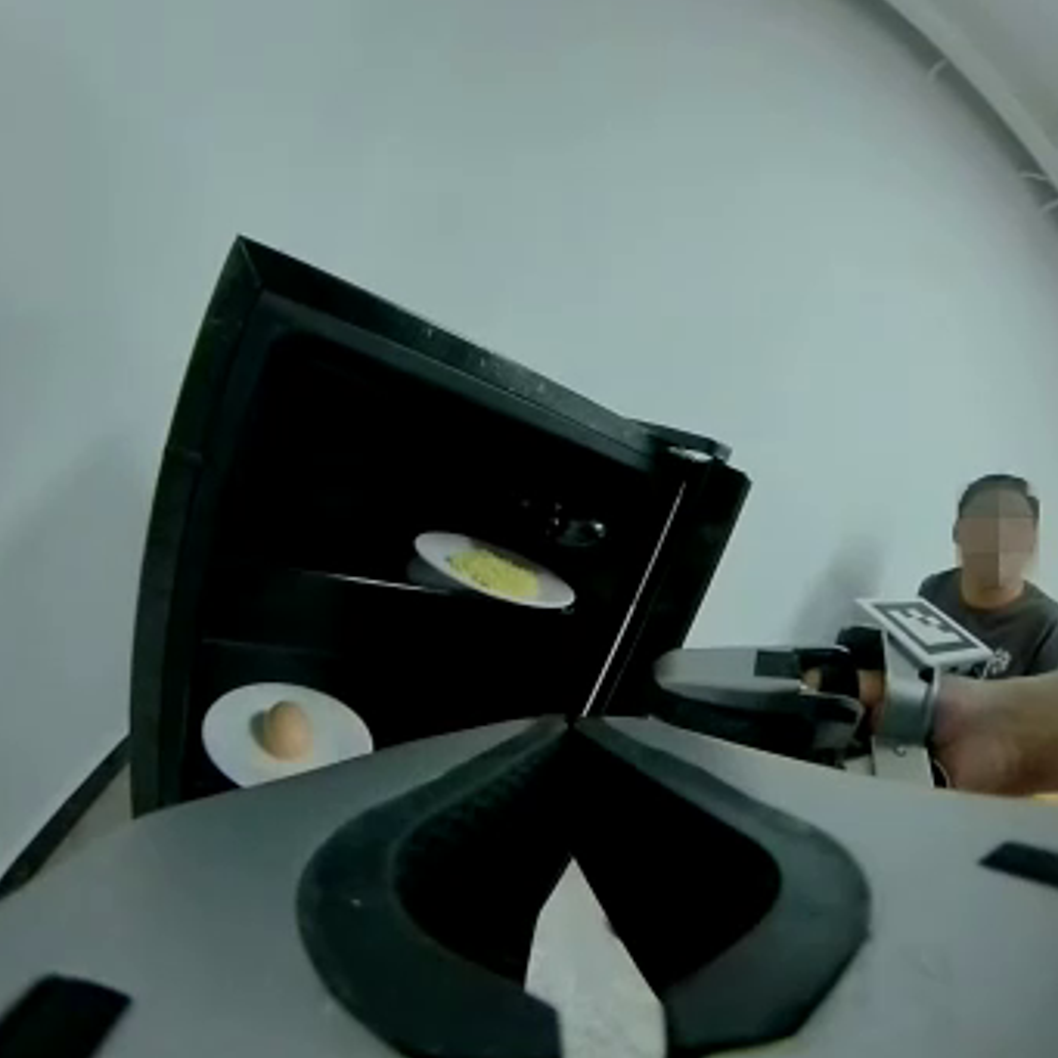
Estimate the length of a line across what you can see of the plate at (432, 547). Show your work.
Physical span: about 14.7 cm
Opposite edges: (417, 546), (573, 598)
Apparent span = sqrt((573 - 417)^2 + (598 - 546)^2) = 164 px
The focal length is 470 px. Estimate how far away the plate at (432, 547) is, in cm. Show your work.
Distance from the camera = focal length * physical span / apparent span = 470 * 14.7 / 164 = 42.1 cm
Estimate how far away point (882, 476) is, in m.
1.198
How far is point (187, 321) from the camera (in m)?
0.625
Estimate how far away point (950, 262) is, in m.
1.152
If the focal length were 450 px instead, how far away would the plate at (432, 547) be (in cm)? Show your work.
Distance from the camera = focal length * physical span / apparent span = 450 * 14.7 / 164 = 40.3 cm
